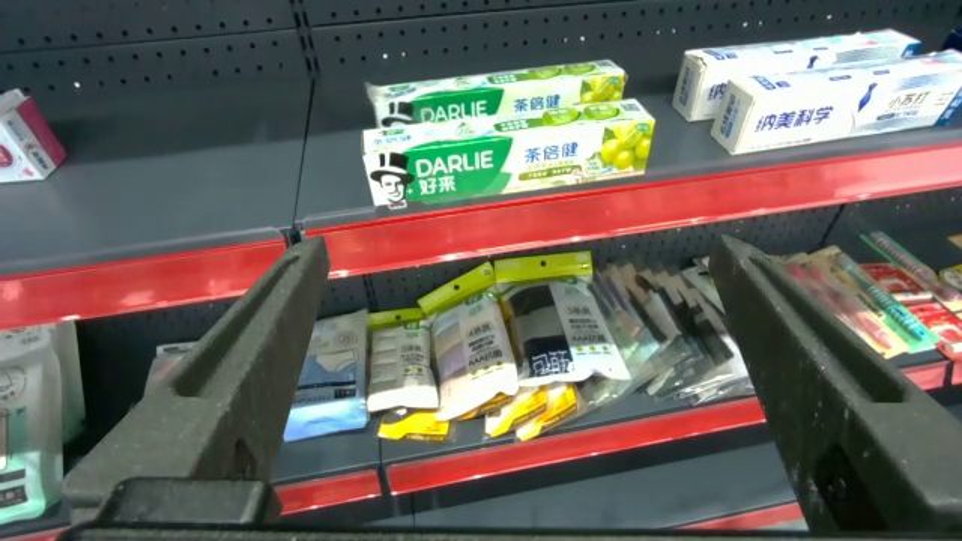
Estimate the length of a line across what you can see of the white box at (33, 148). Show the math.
True size ≈ 7.2 cm
Endpoints: (33, 101), (33, 179)
Apparent size = 179 - 101 = 78 px
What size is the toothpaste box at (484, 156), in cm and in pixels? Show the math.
True size ≈ 22.7 cm
Endpoints: (367, 170), (652, 137)
Apparent size = √((652 - 367)² + (170 - 137)²) = 287 px
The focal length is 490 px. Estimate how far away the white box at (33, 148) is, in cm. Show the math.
Distance = focal length × true size / apparent size = 490 × 7.2 / 78 = 45.2 cm
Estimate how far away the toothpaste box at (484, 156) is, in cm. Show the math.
Distance = focal length × true size / apparent size = 490 × 22.7 / 287 = 38.8 cm
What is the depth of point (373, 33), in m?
0.577
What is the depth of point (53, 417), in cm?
67.3
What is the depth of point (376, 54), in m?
0.590
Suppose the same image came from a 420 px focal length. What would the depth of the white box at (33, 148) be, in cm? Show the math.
Distance = focal length × true size / apparent size = 420 × 7.2 / 78 = 38.8 cm
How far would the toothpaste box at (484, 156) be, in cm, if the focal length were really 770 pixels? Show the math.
Distance = focal length × true size / apparent size = 770 × 22.7 / 287 = 60.9 cm
